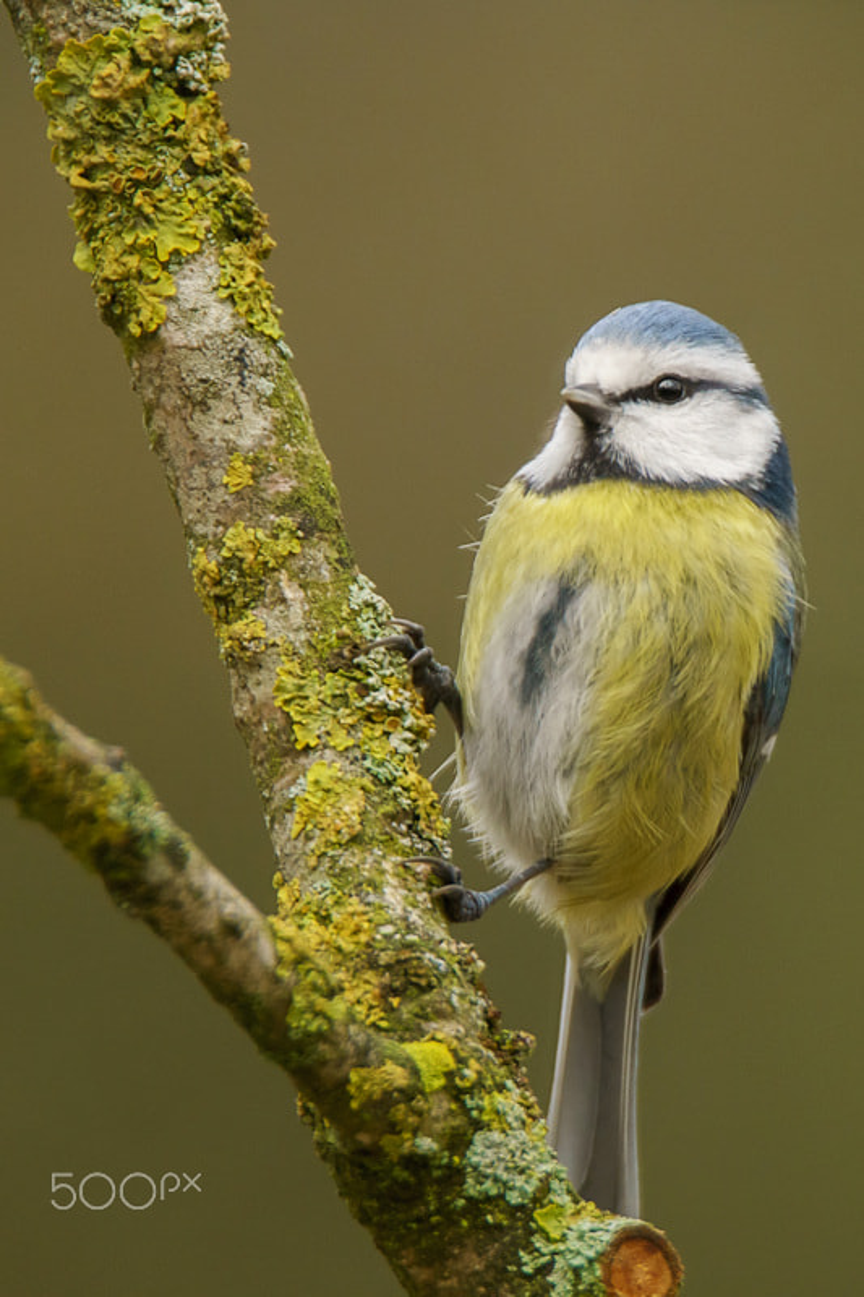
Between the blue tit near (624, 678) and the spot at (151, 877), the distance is 0.093m.
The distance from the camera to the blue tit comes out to 0.242m.
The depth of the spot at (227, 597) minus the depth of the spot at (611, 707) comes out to -0.032m.
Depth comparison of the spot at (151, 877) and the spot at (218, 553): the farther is the spot at (218, 553).
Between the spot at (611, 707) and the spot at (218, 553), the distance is 0.056m.
